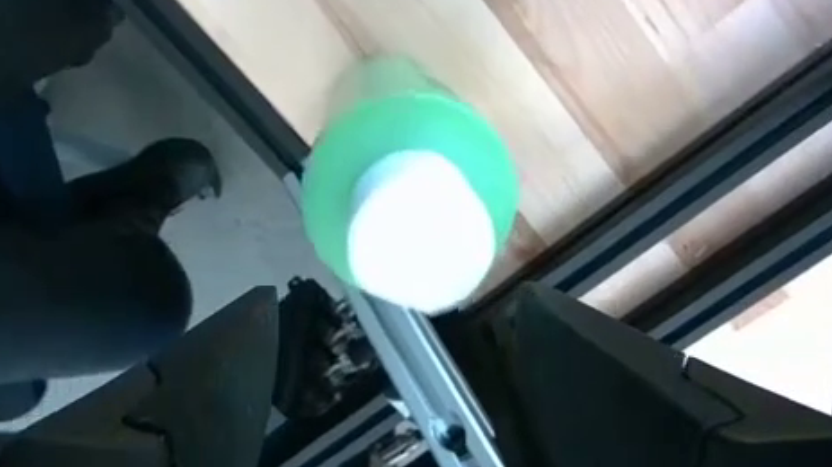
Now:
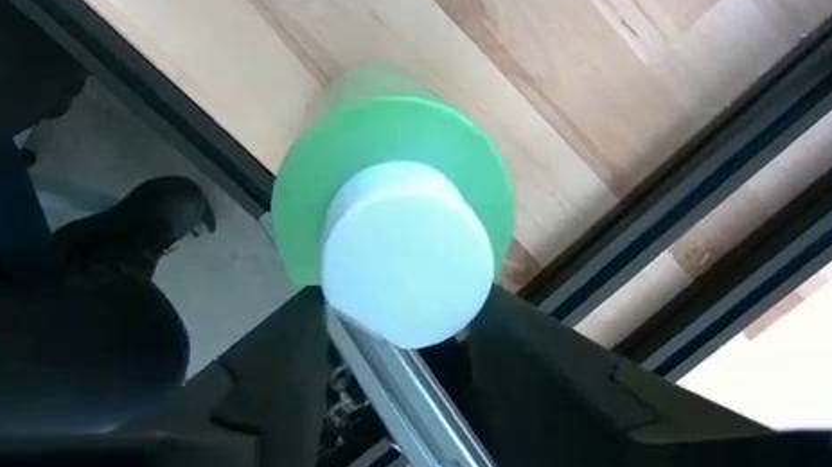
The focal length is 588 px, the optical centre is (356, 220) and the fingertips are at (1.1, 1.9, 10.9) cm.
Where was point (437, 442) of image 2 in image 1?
[437, 395]
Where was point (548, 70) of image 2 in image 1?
[572, 60]
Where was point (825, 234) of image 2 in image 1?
[815, 237]
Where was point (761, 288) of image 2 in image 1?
[750, 282]
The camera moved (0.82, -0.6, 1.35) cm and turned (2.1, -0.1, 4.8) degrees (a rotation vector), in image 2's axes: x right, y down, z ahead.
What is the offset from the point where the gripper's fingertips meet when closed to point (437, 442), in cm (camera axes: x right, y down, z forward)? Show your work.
In image 1: (437, 395)
Lens distortion: small
Corrected for the turn = (437, 395) rotated by (-2.1, 0.1, -4.8) degrees = (454, 411)
Parallax in y = 411 - 442 = -31 px
Pixels from centre = 411 - 220 = 191 px
Depth = (focal length · move down - pixels from centre · move ahead) / parallax = (588 · (-0.6) - 191 · 1.35) / (-31) = (-352.8 - 257.85) / (-31) = -610.65 / (-31) = 19.7 cm
Right of the camera = (x - centre x) · depth / focal length = (437 - 356) · 19.7 / 588 = 2.7 cm
Down from the camera = (y - centre y) · depth / focal length = (442 - 220) · 19.7 / 588 = 7.4 cm
Offset = (right, down, depth) - fingertips = (2.7, 7.4, 19.7) - (1.1, 1.9, 10.9) = (1.6, 5.5, 8.8) cm
Between the fingers? no
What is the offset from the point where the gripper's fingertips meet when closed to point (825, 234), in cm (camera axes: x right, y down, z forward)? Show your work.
In image 1: (815, 237)
Lens distortion: small
Corrected for the turn = (815, 237) rotated by (-2.1, 0.1, -4.8) degrees = (818, 220)
Parallax in y = 220 - 234 = -14 px
Pixels from centre = 220 - 220 = 0 px
Depth = (focal length · move down - pixels from centre · move ahead) / parallax = (588 · (-0.6) - 0 · 1.35) / (-14) = (-352.8 - 0) / (-14) = -352.8 / (-14) = 25.2 cm
Right of the camera ≈ 20.4 cm
Down from the camera ≈ 0.6 cm
Offset = (right, down, depth) - fingertips = (20.4, 0.6, 25.2) - (1.1, 1.9, 10.9) = (19.3, -1.3, 14.3) cm
Between the fingers? no
